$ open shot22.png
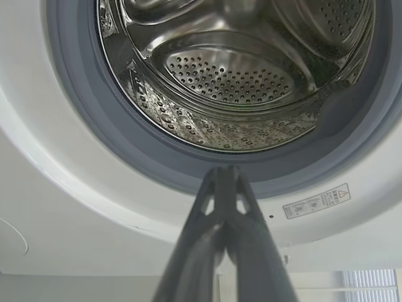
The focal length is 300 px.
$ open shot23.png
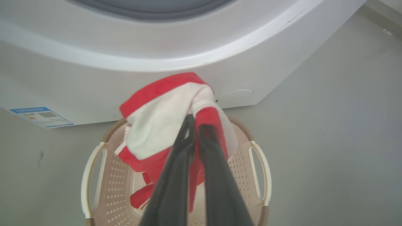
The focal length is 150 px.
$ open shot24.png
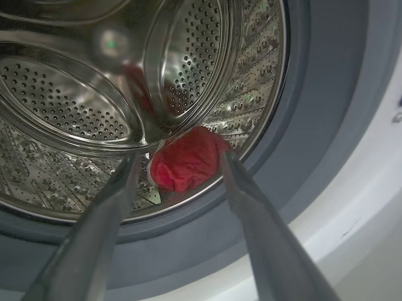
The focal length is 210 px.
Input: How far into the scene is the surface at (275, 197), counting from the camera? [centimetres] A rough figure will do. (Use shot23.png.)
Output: 42
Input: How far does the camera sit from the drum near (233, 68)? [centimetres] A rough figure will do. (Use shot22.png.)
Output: 68
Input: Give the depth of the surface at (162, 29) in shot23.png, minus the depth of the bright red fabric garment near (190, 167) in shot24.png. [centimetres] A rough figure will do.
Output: -14
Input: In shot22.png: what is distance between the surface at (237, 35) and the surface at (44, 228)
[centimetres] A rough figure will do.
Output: 50
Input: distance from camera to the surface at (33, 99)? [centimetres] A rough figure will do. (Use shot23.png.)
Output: 28
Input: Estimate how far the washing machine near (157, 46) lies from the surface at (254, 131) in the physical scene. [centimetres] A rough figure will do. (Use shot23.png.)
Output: 40
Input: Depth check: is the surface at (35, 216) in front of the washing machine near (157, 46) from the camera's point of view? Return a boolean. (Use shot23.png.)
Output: false
